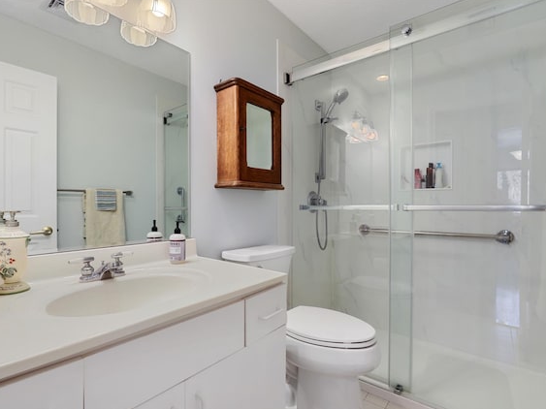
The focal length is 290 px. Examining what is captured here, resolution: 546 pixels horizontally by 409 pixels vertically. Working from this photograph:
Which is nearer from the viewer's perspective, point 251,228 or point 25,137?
point 25,137

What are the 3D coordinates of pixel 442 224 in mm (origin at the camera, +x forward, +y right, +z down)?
(2181, 1236, 145)

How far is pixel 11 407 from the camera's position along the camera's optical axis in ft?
1.42

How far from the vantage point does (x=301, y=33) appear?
7.24ft

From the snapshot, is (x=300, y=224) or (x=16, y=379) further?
(x=300, y=224)

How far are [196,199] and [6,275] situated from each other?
2.55ft

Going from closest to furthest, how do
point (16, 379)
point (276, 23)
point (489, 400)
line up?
point (16, 379), point (489, 400), point (276, 23)

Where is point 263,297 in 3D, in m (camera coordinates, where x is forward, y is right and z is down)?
(0.92, -0.03, 0.30)

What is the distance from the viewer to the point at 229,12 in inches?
62.5

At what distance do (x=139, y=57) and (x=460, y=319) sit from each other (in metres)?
2.53

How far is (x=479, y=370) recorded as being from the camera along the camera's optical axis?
1885 mm

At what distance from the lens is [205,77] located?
1.45m

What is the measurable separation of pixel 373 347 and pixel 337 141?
148 centimetres

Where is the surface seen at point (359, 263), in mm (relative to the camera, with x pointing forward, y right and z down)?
(2286, 667, 456)

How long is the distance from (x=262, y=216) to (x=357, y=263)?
3.07 feet

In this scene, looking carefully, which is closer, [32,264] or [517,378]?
[32,264]

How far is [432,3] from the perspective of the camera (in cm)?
196

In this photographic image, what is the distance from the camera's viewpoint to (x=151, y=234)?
1.21 metres

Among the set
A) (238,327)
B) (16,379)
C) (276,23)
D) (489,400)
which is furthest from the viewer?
(276,23)

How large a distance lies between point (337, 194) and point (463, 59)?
1254 mm

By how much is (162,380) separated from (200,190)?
93 centimetres

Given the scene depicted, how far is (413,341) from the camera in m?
2.13

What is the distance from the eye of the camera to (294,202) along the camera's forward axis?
2130mm
